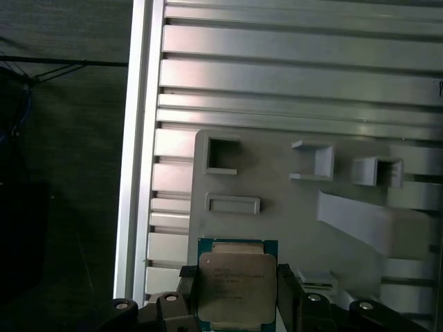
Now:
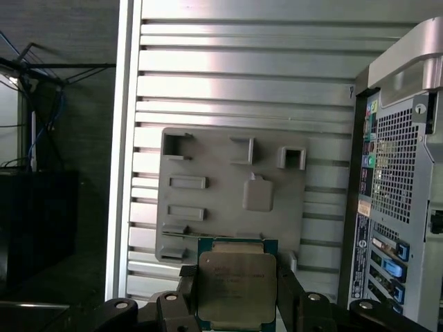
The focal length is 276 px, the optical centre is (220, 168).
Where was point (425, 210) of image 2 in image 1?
out of view
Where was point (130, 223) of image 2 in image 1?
[147, 261]
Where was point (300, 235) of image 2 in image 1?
[381, 272]
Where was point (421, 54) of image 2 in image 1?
out of view
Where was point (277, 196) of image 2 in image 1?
hidden
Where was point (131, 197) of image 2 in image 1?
[150, 225]
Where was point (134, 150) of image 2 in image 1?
[154, 160]
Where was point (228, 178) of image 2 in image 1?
[287, 198]
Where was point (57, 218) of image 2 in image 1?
[22, 239]
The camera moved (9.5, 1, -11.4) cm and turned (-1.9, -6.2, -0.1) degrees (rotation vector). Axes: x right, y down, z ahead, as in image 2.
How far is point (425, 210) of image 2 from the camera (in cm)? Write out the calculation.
In image 1: out of view, so can't triangulate
Depth by eye: about 23.0 cm
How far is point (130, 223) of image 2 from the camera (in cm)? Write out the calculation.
In image 1: (147, 261)
Lens distortion: small
Without the rotation = (147, 261) rotated by (1.9, 6.2, 0.1) degrees = (179, 249)
Parallax in x = 179 - 130 = 49 px
Pixels from centre = 179 - 220 = -41 px
Depth = (focal length * move right - pixels from centre * move ahead) / parallax = (276 * 9.5 - (-41) * (-11.4)) / 49 = (2622 - 467.4) / 49 = 2154.6 / 49 = 44.0 cm
